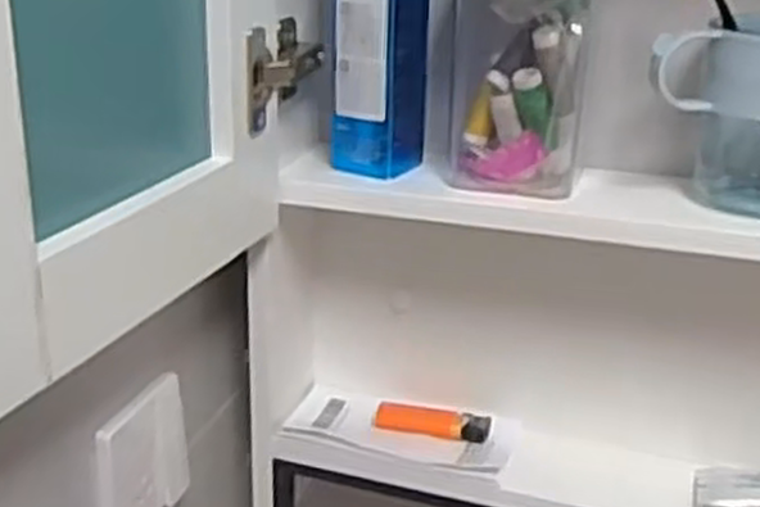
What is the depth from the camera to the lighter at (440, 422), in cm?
72.2
